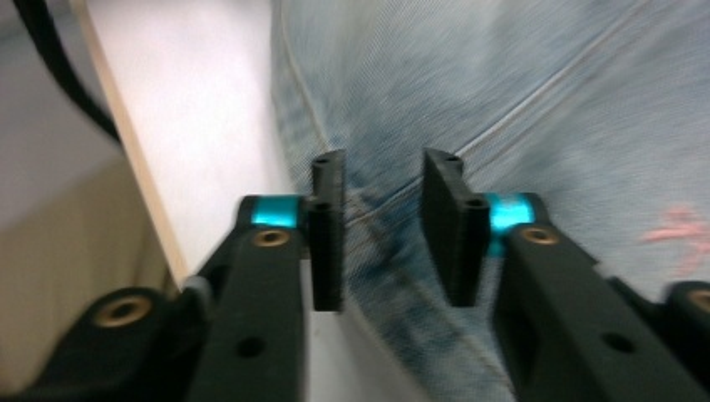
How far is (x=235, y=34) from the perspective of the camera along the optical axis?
0.620 feet

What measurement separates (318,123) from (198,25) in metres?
0.111

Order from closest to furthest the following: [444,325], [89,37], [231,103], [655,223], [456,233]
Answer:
[456,233], [444,325], [655,223], [231,103], [89,37]

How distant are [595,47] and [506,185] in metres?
0.080

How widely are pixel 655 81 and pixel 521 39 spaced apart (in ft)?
0.194

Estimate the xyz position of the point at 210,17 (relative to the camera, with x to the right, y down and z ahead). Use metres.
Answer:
(-0.080, -0.101, 0.199)

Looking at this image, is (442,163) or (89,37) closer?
(442,163)

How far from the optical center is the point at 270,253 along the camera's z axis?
0.068m

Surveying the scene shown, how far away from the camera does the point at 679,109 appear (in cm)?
15.1

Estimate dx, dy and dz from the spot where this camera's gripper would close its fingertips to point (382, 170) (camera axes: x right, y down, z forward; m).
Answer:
(0.001, -0.018, 0.022)

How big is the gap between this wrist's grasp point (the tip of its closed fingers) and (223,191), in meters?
0.067

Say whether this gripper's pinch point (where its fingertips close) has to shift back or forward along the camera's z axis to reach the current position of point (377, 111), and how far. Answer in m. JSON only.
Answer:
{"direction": "forward", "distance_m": 0.035}

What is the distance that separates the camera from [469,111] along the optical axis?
0.152 meters

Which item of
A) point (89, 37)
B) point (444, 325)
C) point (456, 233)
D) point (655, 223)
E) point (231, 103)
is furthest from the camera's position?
point (89, 37)

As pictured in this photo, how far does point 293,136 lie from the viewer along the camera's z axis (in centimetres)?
14.4

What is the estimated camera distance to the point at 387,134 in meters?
0.143

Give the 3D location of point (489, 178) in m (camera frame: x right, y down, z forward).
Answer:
(0.054, -0.009, 0.146)

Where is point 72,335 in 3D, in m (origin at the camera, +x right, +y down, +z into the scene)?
(-0.041, 0.020, 0.052)

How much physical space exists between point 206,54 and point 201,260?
113 millimetres

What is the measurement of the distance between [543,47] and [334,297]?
148mm

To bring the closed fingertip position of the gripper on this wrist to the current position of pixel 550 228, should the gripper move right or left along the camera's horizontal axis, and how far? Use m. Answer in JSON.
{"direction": "right", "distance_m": 0.032}

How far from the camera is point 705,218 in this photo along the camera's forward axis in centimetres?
13.3

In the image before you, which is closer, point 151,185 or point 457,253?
point 457,253

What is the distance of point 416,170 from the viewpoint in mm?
134

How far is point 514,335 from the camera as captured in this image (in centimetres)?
6.9

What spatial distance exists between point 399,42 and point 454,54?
2.5cm

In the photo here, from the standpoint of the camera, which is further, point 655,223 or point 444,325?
point 655,223
